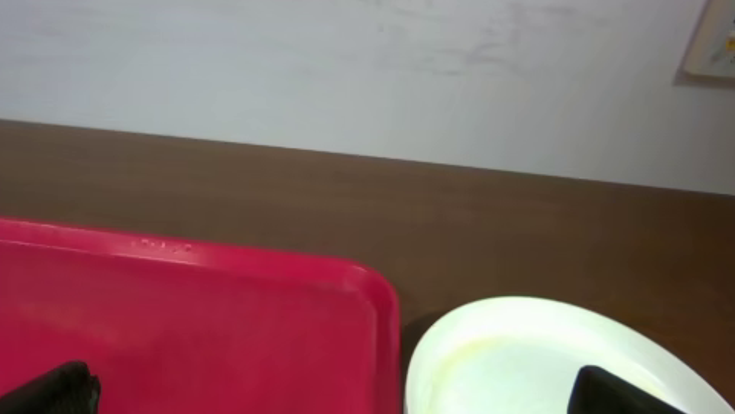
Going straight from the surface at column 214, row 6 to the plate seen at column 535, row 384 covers 494 millimeters.
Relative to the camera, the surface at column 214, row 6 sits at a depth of 548 millimeters.
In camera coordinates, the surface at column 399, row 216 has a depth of 507 millimeters.
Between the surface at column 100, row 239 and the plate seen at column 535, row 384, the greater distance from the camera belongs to the surface at column 100, row 239.
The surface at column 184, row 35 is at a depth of 562 millimeters.
